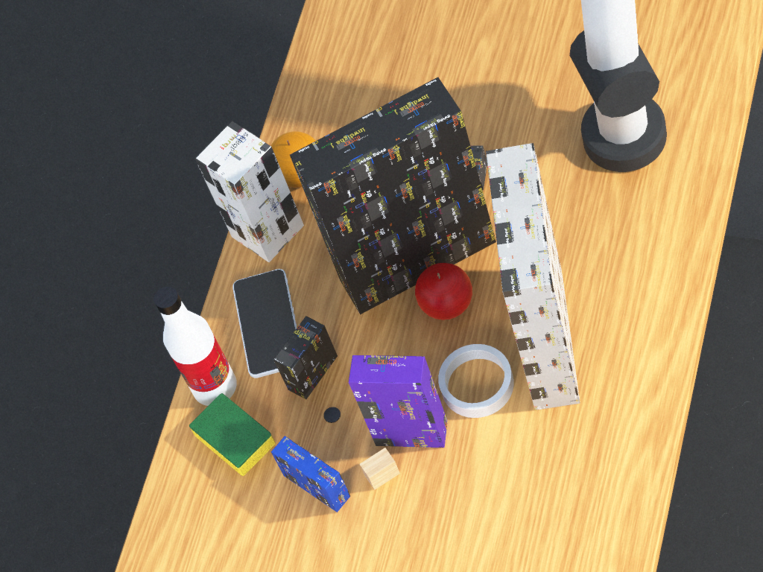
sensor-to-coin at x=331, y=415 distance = 9 ft.
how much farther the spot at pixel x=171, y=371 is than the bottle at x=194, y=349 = 4 ft.
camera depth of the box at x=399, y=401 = 8 ft.
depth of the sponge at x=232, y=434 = 9 ft.
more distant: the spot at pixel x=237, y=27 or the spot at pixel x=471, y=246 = The spot at pixel x=237, y=27.
